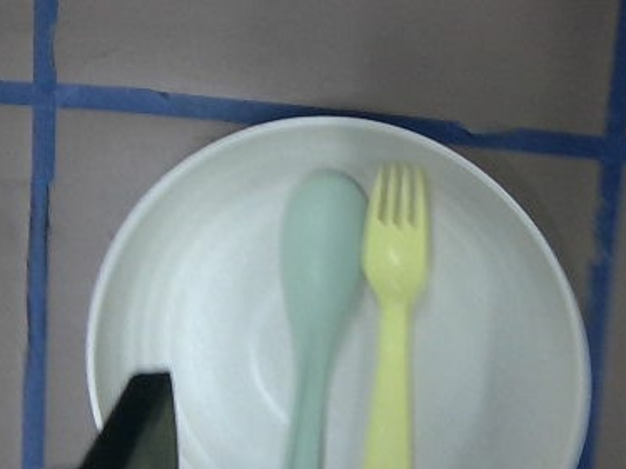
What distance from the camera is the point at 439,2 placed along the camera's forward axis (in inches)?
12.25

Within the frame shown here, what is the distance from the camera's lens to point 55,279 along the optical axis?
0.34 meters

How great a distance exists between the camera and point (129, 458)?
0.388 ft

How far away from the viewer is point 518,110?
1.038ft

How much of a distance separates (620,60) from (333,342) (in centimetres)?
16.6

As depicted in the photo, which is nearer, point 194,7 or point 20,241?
point 194,7

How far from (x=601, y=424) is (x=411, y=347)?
0.293 feet

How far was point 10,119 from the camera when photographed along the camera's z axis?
0.33 meters

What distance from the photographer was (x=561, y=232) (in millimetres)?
324

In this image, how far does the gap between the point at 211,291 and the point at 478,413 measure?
0.13 m

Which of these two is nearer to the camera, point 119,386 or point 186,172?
point 186,172

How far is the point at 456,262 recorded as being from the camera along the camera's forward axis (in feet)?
1.08

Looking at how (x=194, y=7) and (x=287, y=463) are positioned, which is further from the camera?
(x=287, y=463)

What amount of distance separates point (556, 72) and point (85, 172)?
0.659 feet

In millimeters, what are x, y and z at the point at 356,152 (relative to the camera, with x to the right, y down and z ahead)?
(18, -33, 313)

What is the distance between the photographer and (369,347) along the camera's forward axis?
0.34m

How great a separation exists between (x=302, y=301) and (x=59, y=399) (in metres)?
0.12

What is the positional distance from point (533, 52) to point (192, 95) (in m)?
0.14

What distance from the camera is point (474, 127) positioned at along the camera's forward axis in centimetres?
31.9

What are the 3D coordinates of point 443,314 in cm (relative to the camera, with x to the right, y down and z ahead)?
(5.6, 3.4, 33.5)

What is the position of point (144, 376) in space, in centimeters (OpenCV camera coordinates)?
(-3.0, 2.5, 14.2)
